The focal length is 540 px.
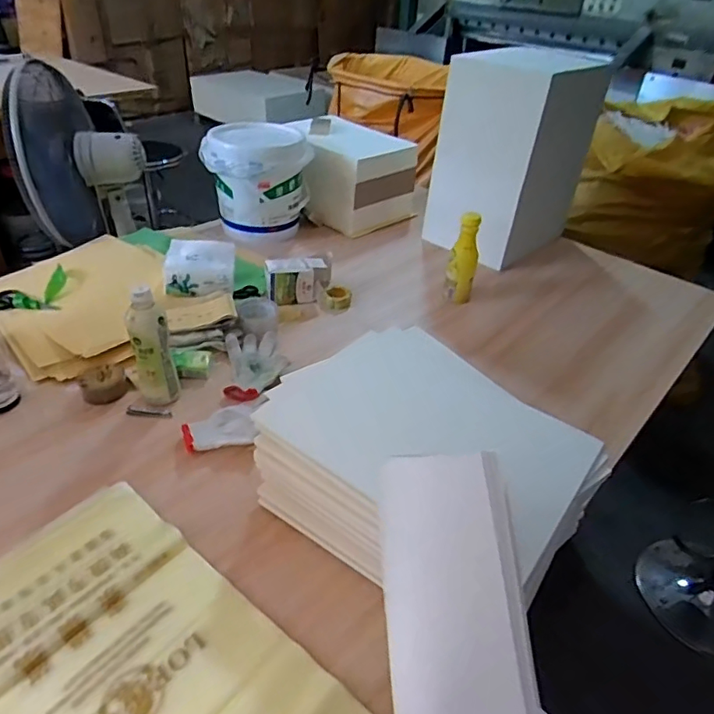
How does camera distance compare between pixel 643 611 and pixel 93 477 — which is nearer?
pixel 93 477

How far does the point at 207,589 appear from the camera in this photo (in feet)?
2.13

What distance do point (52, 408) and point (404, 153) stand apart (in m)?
1.08

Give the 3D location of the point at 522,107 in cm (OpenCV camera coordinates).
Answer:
(34.8, -52.3, 112.7)

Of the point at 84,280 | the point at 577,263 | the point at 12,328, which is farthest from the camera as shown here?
the point at 577,263

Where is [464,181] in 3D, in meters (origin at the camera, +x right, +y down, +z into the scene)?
(0.261, -0.427, 1.304)

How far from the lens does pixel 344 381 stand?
28.91 inches

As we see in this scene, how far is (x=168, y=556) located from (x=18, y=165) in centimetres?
90.2

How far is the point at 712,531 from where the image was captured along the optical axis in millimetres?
1653

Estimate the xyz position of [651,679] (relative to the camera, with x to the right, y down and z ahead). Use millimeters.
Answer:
(762, 834, 1388)

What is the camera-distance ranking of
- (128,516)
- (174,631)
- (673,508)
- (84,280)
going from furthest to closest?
(673,508)
(84,280)
(128,516)
(174,631)

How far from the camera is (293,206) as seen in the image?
1.39m

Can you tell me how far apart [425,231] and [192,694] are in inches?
47.17

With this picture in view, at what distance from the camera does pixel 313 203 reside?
1.45m

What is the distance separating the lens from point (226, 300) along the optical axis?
1.10 m

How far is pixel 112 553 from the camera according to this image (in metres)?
0.68

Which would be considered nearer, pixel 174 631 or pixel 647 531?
pixel 174 631

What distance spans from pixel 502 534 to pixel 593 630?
1.31m

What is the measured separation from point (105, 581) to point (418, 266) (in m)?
1.00

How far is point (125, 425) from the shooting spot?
0.86 m

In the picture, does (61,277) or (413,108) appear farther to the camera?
(413,108)

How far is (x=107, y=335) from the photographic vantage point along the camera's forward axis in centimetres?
98.4

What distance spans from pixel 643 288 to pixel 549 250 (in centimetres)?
32.4
